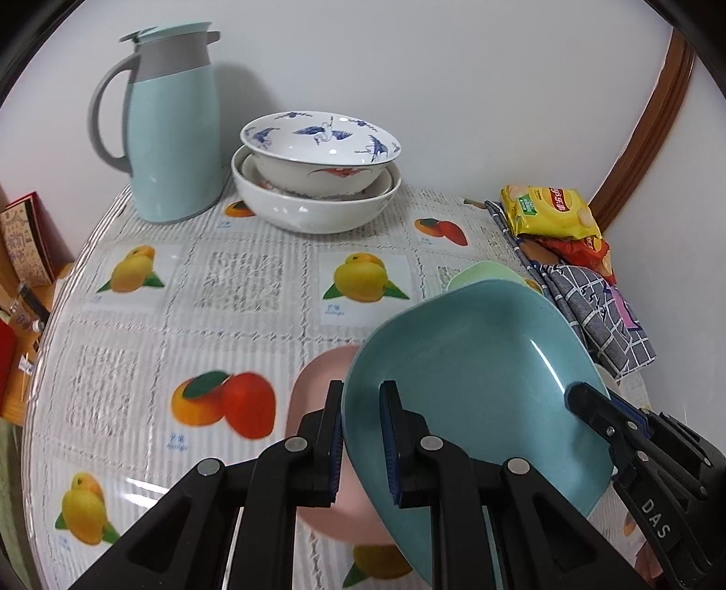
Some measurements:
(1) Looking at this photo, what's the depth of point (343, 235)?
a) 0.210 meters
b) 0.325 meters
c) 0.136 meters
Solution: b)
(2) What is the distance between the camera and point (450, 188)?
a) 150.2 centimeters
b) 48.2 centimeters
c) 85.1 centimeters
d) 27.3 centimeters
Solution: b)
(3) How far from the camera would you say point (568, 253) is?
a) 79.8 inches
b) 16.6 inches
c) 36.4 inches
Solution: b)
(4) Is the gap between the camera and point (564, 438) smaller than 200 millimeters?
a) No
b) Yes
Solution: b)
